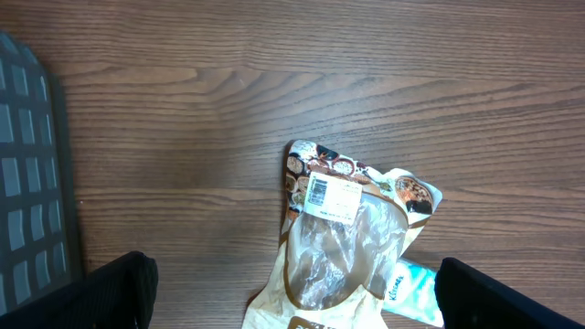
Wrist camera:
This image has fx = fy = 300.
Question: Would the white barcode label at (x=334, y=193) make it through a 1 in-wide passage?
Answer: no

